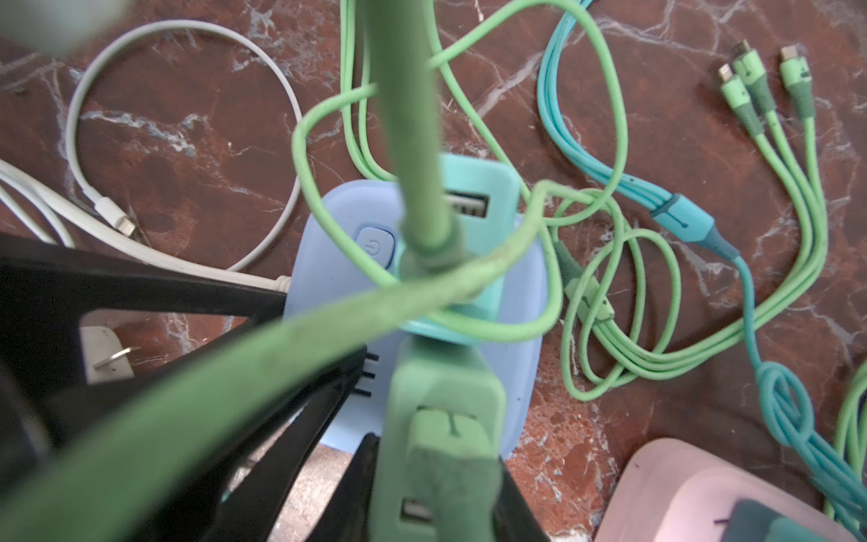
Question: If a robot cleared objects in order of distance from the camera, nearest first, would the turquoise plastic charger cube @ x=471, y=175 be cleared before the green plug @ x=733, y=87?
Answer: Yes

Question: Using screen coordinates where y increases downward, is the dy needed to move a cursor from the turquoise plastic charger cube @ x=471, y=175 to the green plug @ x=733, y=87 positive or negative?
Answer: Negative

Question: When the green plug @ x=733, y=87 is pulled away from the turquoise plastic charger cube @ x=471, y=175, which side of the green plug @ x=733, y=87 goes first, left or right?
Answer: Right

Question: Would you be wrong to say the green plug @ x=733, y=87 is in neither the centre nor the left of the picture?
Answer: No

